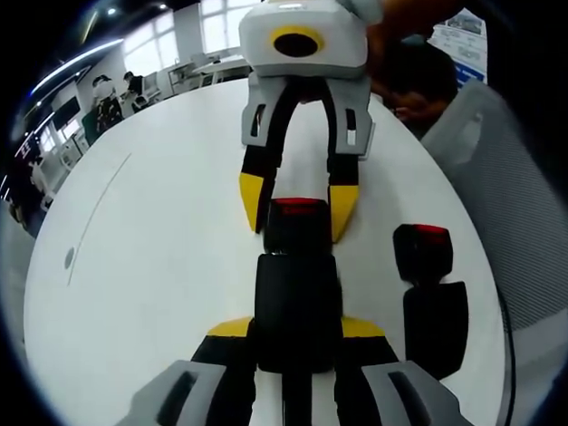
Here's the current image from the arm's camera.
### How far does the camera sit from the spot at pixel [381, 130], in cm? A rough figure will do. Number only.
27

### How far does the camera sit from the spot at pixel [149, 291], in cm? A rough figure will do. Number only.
13

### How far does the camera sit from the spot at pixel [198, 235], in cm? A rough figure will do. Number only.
17

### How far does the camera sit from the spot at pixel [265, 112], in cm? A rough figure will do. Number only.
13

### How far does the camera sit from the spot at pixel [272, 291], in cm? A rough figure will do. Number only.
10

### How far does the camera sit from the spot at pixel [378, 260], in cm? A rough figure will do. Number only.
14

